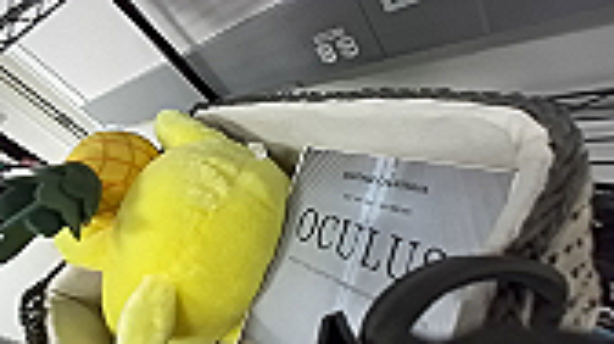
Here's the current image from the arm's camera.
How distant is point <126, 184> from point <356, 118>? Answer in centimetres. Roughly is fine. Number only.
21

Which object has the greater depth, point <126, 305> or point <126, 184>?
point <126, 184>

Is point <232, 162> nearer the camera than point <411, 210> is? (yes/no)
no

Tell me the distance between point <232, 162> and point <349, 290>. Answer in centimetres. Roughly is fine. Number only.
14

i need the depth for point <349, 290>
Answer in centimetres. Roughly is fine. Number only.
23

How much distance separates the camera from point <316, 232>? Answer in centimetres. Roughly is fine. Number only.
27

